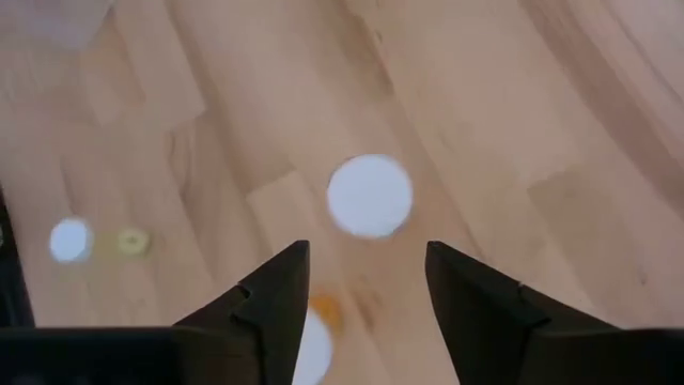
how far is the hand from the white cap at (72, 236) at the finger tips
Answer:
0.277 metres.
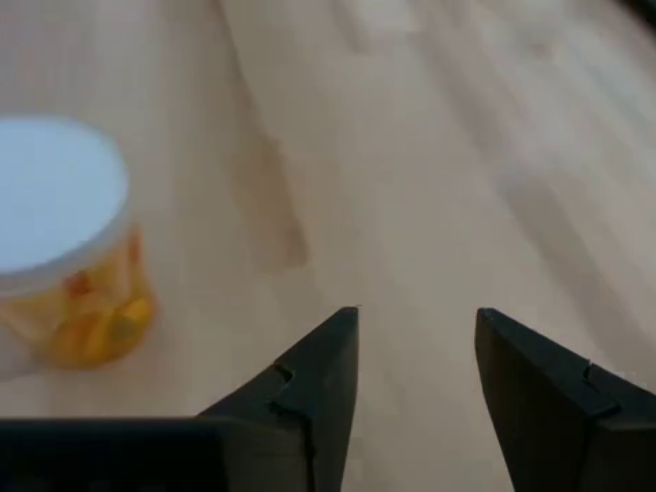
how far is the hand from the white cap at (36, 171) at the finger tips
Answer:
0.095 metres.
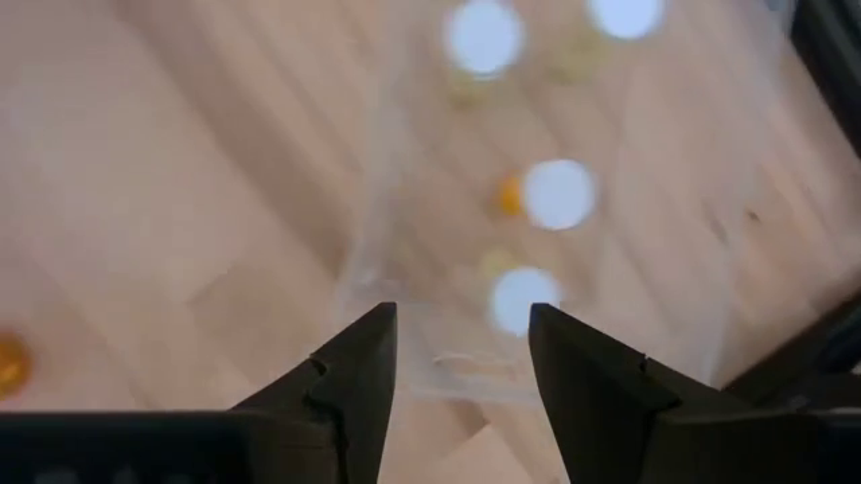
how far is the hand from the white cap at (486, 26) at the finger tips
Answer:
0.107 metres.
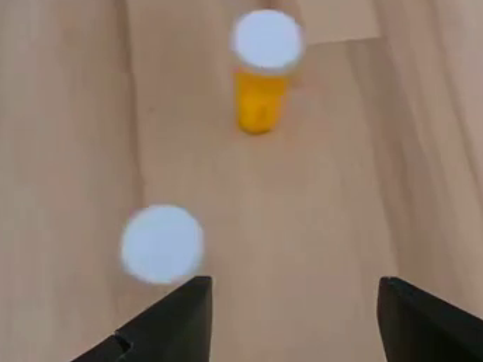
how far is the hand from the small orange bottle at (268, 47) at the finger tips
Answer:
0.102 metres.
